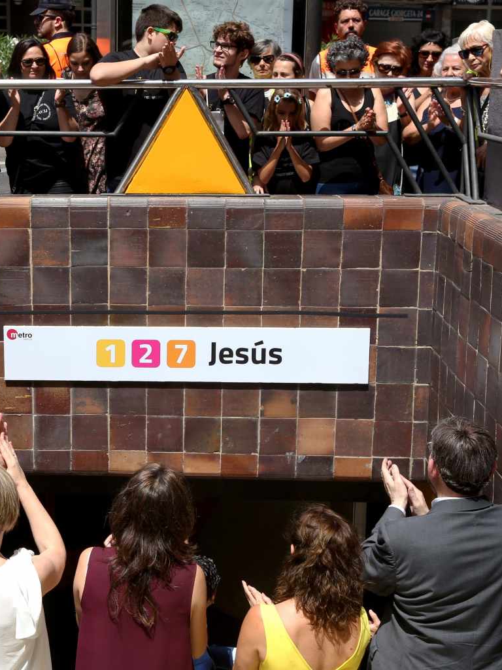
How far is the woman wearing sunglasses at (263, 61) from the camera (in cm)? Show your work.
Edge pixels: (271, 39), (255, 78)
Actual size ≈ 25.7 cm
Size in the image = √((271 - 255)² + (78 - 39)²) = 42 px
Focal length ≈ 1120 px
Depth = focal length · actual size / size in the image = 1120 · 25.7 / 42 = 685.3 cm
